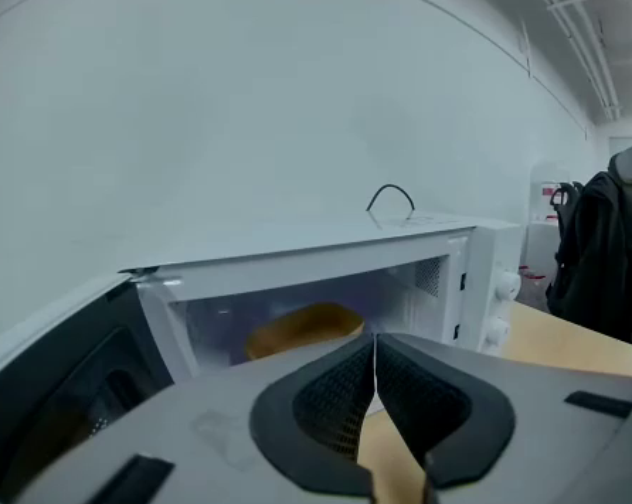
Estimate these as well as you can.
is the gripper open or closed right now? the gripper looks closed, with its two fingertips touching.
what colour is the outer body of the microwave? the microwave's body is white.
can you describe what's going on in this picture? a gripper is in front of a microwave whose door is swung open, and there's a bowl-like item sitting inside. the microwave is on a light wooden surface against a plain wall. off to the right there's some dark fabric or a bag.
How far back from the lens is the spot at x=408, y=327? Roughly 30.5 centimetres from the viewpoint.
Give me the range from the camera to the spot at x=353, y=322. I'd estimate 32.2 centimetres.
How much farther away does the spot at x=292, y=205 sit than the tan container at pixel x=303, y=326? The spot at x=292, y=205 sits 33.8 centimetres further back.
